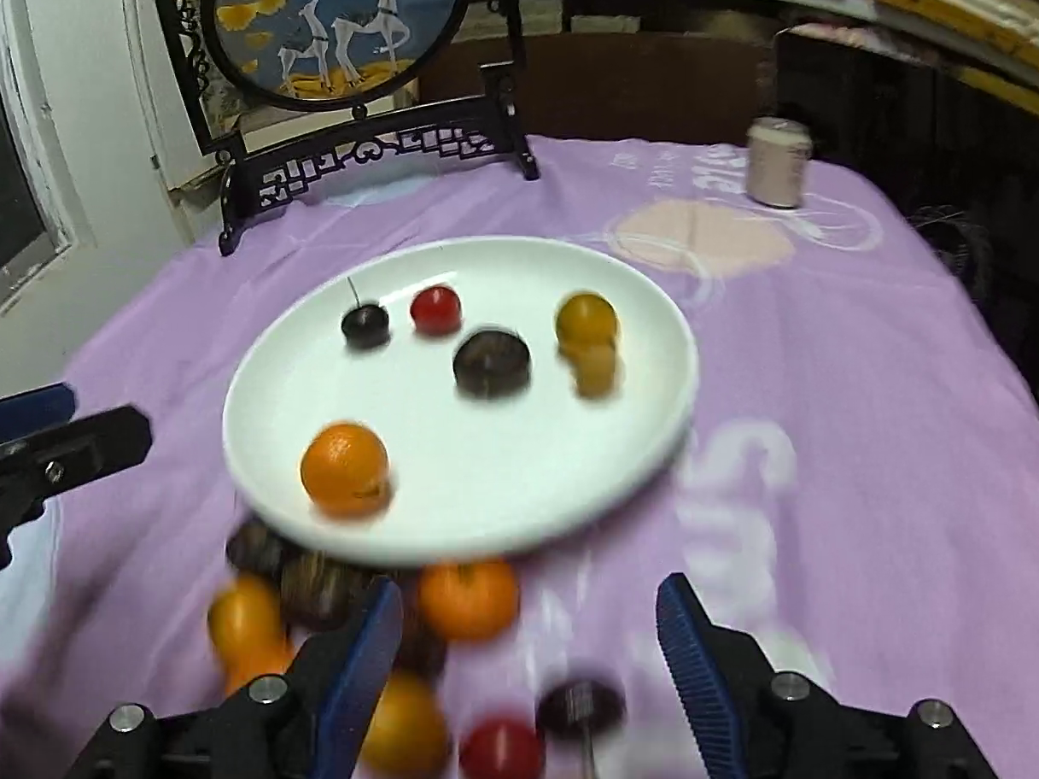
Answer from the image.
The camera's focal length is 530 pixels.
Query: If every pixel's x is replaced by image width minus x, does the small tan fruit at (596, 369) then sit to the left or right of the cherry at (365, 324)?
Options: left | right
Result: left
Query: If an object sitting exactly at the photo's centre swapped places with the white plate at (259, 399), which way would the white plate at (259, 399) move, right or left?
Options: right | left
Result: right
